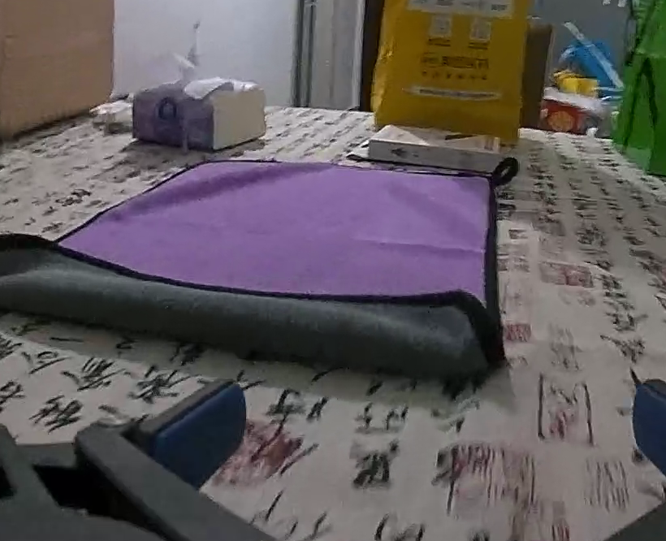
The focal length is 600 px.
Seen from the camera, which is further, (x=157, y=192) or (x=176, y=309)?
(x=157, y=192)

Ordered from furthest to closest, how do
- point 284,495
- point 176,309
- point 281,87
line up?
point 281,87, point 176,309, point 284,495

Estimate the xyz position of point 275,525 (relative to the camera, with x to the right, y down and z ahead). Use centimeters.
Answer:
(-2.1, 8.1, 18.1)

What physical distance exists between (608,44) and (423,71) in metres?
2.671

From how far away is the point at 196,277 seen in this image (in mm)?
344

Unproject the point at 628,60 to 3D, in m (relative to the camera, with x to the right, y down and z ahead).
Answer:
(0.381, -0.278, 0.692)

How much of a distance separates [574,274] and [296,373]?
19.8 cm

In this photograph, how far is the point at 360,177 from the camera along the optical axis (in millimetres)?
532

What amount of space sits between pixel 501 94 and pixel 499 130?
4.6 centimetres

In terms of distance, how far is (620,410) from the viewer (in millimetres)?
229

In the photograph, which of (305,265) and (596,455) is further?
(305,265)

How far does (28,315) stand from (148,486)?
0.878 feet

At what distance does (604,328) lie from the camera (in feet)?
0.961

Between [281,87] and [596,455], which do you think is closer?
[596,455]

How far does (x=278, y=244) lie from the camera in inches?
15.38

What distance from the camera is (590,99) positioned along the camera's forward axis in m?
2.095

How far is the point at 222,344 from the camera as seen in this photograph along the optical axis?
0.280m

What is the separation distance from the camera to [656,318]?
0.301m

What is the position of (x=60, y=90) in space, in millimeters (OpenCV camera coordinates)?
(-401, -248, 782)

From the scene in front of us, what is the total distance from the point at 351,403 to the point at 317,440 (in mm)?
27

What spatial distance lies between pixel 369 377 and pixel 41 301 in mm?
179

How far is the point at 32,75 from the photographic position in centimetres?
71.5

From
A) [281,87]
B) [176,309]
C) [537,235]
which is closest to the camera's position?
[176,309]
